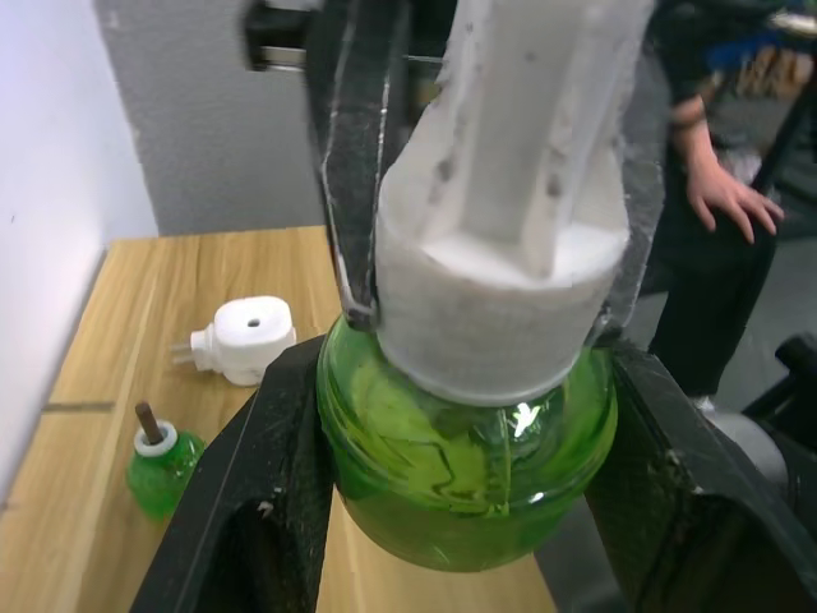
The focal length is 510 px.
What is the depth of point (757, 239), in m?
0.869
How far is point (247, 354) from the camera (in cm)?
32.8
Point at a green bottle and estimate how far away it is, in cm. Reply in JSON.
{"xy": [166, 454], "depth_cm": 25.5}
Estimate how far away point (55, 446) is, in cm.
31.8
